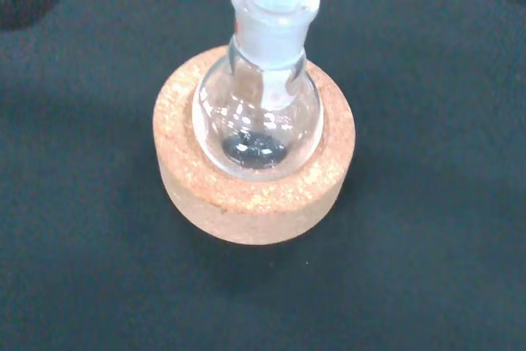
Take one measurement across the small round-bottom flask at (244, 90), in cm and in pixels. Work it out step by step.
True span ≈ 4.5 cm
Edge pixels: (196, 90), (317, 90)
Span in pixels = 317 - 196 = 121 px
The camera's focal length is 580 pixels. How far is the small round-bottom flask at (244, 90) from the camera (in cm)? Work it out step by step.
Depth = focal length · true span / span in pixels = 580 · 4.5 / 121 = 21.6 cm
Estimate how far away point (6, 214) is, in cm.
22.7
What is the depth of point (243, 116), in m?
0.208
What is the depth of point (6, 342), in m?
0.208
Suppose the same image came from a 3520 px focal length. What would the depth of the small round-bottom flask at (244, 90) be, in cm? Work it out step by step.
Depth = focal length · true span / span in pixels = 3520 · 4.5 / 121 = 130.9 cm
